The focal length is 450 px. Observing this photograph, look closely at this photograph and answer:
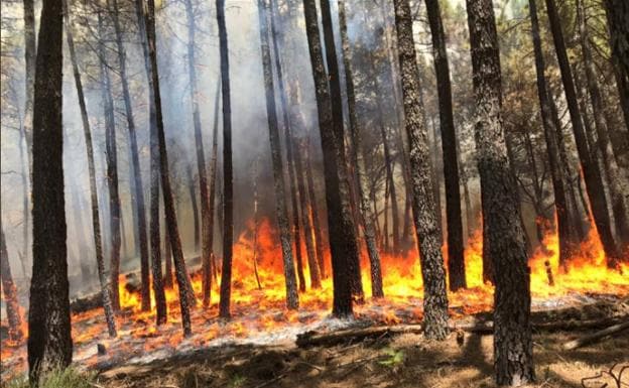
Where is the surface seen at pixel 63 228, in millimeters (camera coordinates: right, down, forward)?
(-4505, 614, 8008)

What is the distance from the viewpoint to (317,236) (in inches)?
728

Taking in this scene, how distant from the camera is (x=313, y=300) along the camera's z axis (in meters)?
14.5

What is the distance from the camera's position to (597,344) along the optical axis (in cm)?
654

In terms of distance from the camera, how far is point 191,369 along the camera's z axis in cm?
829

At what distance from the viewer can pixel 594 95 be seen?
48.6 ft

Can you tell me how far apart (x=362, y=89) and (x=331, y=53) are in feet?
51.1

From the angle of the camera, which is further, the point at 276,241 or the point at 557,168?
the point at 276,241

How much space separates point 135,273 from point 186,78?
12752 mm

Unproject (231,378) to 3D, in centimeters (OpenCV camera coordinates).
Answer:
(-142, 315, 763)

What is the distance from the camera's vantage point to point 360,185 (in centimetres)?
1353

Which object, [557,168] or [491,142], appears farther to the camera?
[557,168]

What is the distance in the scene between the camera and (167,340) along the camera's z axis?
12164 mm

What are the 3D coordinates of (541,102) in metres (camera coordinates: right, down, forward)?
(7.48, -3.02, 14.71)

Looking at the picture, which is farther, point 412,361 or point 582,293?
point 582,293

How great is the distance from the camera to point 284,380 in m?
7.17

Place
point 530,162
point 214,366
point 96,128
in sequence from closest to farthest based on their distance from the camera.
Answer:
point 214,366 < point 530,162 < point 96,128

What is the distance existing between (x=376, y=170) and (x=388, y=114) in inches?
159

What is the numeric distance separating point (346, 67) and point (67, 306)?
10.8 m

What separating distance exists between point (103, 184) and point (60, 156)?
86.6ft

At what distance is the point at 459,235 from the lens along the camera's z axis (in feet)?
40.0

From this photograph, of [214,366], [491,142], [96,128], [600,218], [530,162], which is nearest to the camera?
[491,142]

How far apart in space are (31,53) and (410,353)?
42.0 ft
